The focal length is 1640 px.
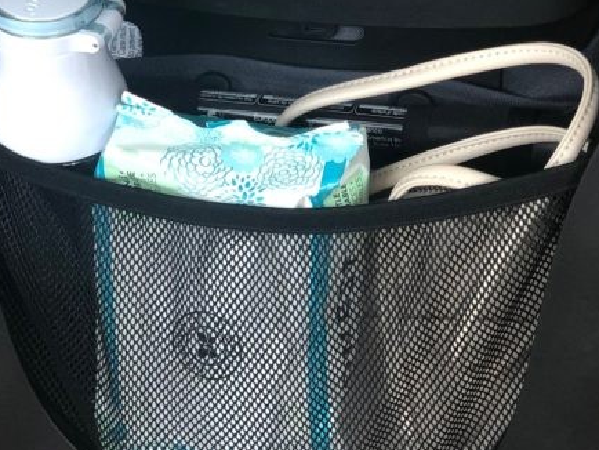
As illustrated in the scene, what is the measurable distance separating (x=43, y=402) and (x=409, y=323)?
20 cm

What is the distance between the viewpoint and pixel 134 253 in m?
0.76

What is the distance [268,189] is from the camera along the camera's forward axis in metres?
0.72

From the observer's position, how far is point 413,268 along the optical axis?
73cm

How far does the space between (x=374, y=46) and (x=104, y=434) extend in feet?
0.79

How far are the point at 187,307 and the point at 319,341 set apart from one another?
0.06 meters

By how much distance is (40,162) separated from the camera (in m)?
0.74

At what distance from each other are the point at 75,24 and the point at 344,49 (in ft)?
0.50

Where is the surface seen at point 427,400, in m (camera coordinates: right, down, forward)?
(0.06, 0.08, 0.78)

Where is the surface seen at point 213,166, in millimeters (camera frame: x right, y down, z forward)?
(-39, -26, 735)

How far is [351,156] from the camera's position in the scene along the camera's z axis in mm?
730

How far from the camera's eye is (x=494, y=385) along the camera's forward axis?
0.78 meters

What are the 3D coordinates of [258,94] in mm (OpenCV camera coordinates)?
(-20, -65, 824)

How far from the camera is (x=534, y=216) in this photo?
722 millimetres

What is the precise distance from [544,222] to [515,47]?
0.26 ft

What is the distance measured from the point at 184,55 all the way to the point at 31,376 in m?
0.18

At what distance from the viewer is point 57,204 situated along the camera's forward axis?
2.51 feet

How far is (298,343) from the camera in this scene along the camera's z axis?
762 mm
